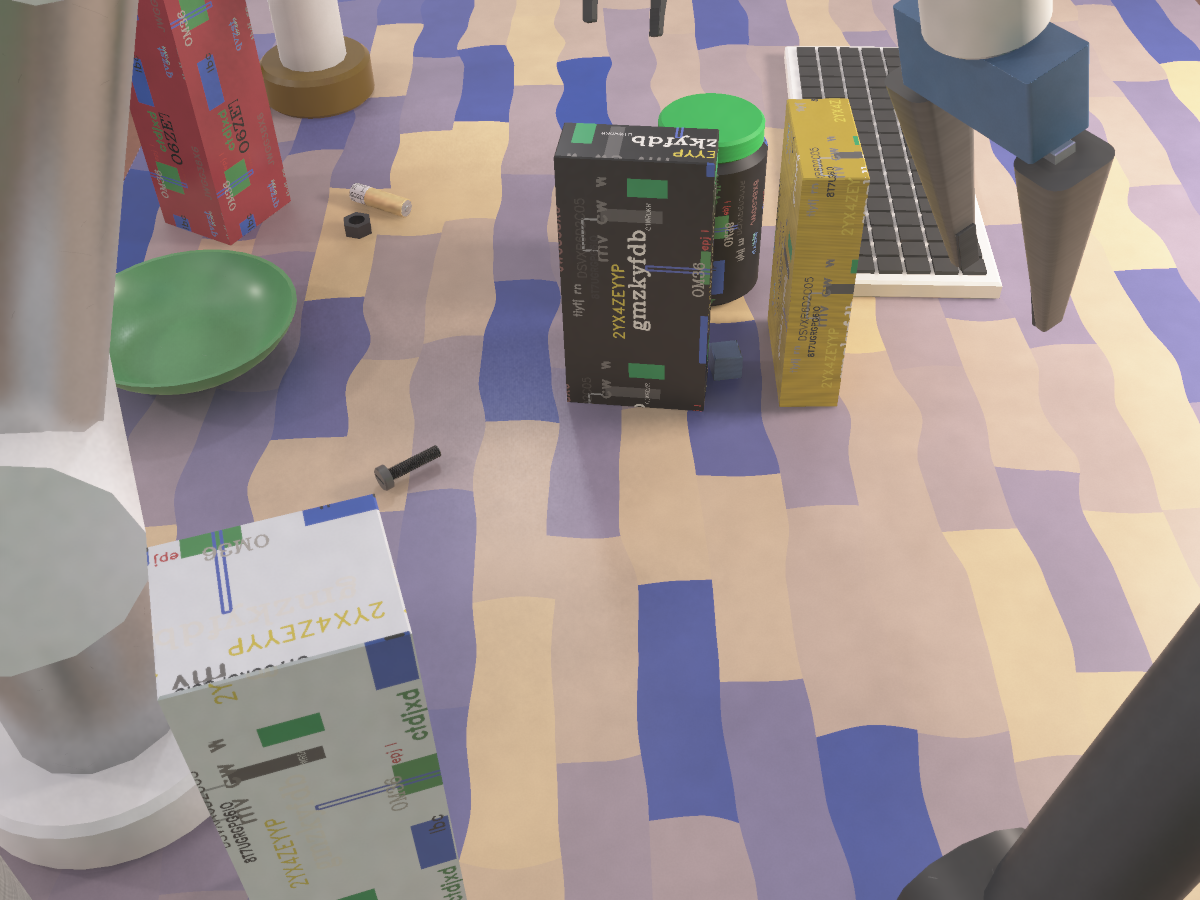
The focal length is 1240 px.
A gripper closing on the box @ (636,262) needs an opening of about 0.088 m.
